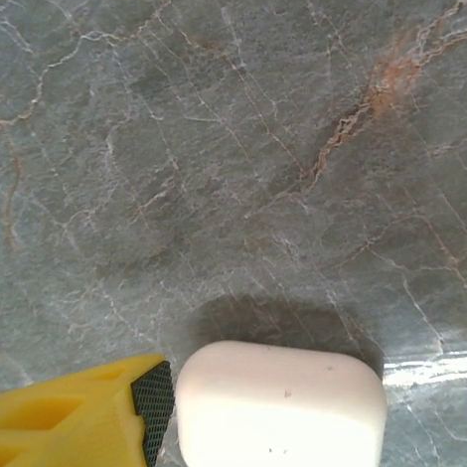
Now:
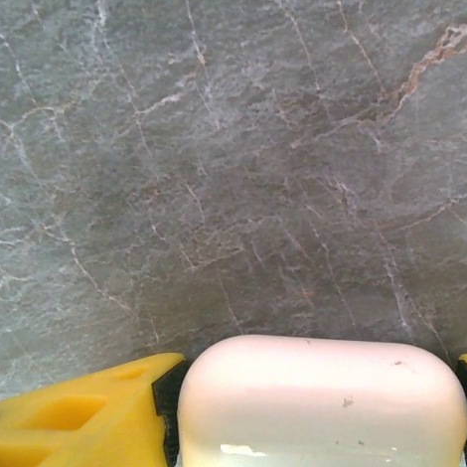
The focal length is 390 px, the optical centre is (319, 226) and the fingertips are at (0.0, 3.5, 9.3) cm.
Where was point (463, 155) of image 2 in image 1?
[370, 208]
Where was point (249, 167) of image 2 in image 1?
[218, 235]
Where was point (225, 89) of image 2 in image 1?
[194, 184]
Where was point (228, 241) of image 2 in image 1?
[212, 288]
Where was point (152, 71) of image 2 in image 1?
[145, 178]
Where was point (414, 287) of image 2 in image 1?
[353, 310]
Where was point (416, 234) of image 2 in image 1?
[346, 270]
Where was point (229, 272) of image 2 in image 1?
[216, 310]
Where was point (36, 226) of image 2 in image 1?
[87, 289]
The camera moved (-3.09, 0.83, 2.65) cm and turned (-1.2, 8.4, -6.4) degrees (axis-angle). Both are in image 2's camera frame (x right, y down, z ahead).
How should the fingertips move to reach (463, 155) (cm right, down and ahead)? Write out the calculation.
Same point in image 1: (370, 208)
Lens distortion: small
With the camera's turn undone = (370, 208) rotated by (1.2, -8.4, 6.4) degrees = (315, 203)
Shift in x = 315 − 463 = -148 px
Pixels from centre = 315 − 319 = -4 px
Depth = (focal length × move right − pixels from centre × move ahead) ÷ shift = (390 × (-3.09) − (-4) × 2.65) ÷ (-148) = (-1205.1 − (-10.6)) ÷ (-148) = -1194.5 ÷ (-148) = 8.1 cm
Right of the camera = (x − centre x) × depth ÷ focal length = (463 − 319) × 8.1 ÷ 390 = 3.0 cm
Down from the camera = (y − centre y) × depth ÷ focal length = (155 − 226) × 8.1 ÷ 390 = -1.5 cm
From the fingertips = (right, down, depth) − fingertips = (3.0, -1.5, 8.1) − (0.0, 3.5, 9.3) = (3.0, -5.0, -1.2) cm
Between the fingers? no
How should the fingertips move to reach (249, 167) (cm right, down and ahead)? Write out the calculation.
Same point in image 1: (218, 235)
Lens distortion: small
With the camera's turn undone = (218, 235) rotated by (1.2, -8.4, 6.4) degrees = (154, 212)
Shift in x = 154 − 249 = -95 px
Pixels from centre = 154 − 319 = -165 px
Depth = (focal length × move right − pixels from centre × move ahead) ÷ shift = (390 × (-3.09) − (-165) × 2.65) ÷ (-95) = (-1205.1 − (-437.25)) ÷ (-95) = -767.85 ÷ (-95) = 8.1 cm
Right of the camera = (x − centre x) × depth ÷ focal length = (249 − 319) × 8.1 ÷ 390 = -1.5 cm
Down from the camera = (y − centre y) × depth ÷ focal length = (167 − 226) × 8.1 ÷ 390 = -1.2 cm
From the fingertips = (right, down, depth) − fingertips = (-1.5, -1.2, 8.1) − (0.0, 3.5, 9.3) = (-1.5, -4.7, -1.2) cm
Between the fingers? no
